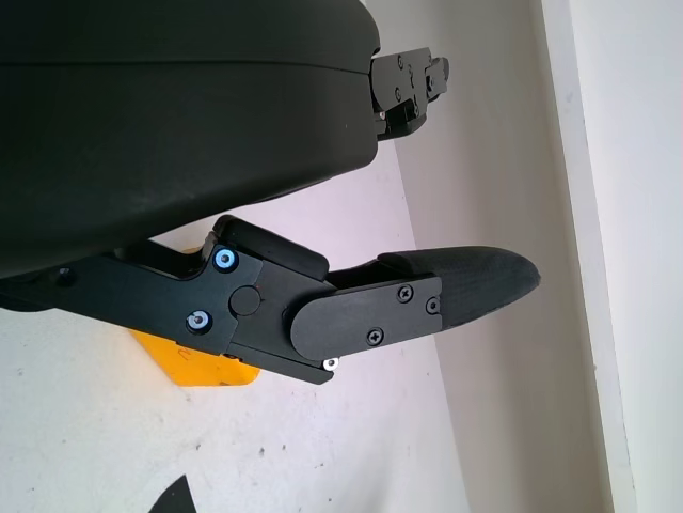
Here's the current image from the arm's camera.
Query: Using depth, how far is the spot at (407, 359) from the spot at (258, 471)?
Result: 27.0 centimeters
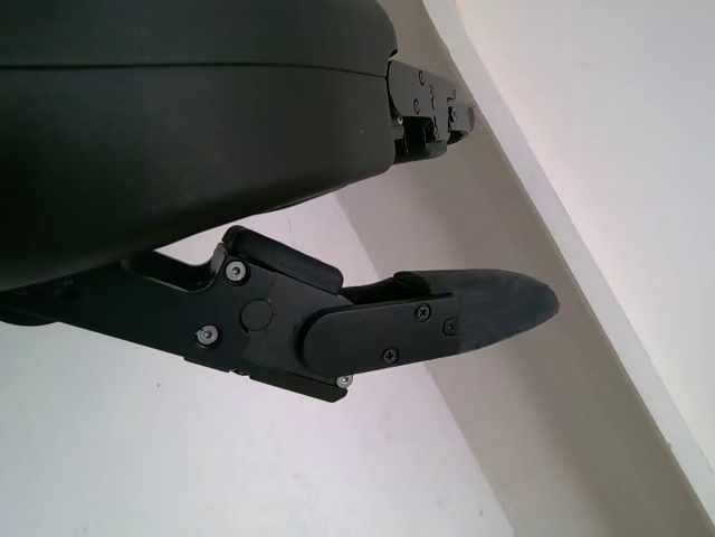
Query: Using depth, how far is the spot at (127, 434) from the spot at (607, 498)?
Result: 51.3 centimeters
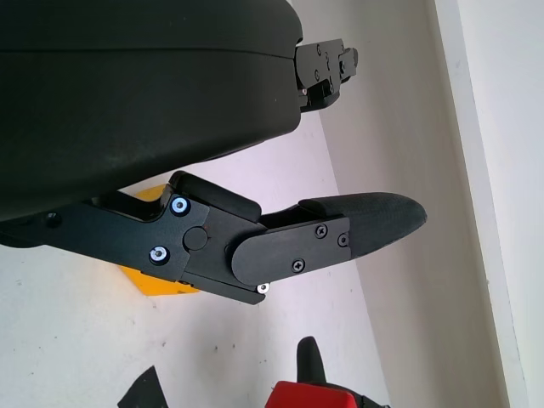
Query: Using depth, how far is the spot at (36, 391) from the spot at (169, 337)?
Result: 7.0 centimeters
